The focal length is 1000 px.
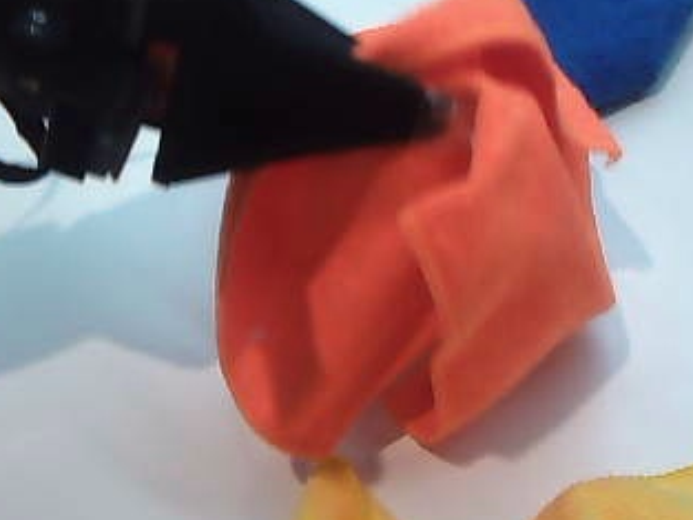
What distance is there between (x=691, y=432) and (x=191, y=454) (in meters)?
0.180

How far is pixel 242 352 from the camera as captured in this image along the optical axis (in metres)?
0.326

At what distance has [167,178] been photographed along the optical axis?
272mm

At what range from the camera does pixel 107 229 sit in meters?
0.446

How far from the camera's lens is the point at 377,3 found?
1.680 feet

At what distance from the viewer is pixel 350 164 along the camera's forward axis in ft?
0.966

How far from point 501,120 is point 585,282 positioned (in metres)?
0.068

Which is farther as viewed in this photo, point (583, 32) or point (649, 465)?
point (583, 32)

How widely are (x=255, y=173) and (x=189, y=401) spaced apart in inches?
5.19

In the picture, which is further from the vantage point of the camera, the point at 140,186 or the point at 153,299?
the point at 140,186

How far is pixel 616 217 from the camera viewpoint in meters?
0.414

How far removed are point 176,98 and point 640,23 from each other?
0.866 feet

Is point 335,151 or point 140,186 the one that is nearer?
point 335,151

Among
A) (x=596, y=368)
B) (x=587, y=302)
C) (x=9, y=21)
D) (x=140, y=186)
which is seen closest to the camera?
(x=9, y=21)

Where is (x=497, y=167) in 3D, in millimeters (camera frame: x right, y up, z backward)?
(43, 27, -287)

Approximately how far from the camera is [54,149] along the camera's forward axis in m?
0.261

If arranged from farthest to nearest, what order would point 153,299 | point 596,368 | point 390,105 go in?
point 153,299
point 596,368
point 390,105

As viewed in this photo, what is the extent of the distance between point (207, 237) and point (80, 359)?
0.072m

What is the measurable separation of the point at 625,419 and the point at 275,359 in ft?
0.431

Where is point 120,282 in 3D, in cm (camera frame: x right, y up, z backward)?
(-9.5, -0.9, -42.7)

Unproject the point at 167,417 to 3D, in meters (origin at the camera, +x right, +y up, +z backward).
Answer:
(-0.068, -0.059, -0.387)

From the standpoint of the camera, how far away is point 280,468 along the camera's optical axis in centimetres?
36.9

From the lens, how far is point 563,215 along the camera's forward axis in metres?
0.308
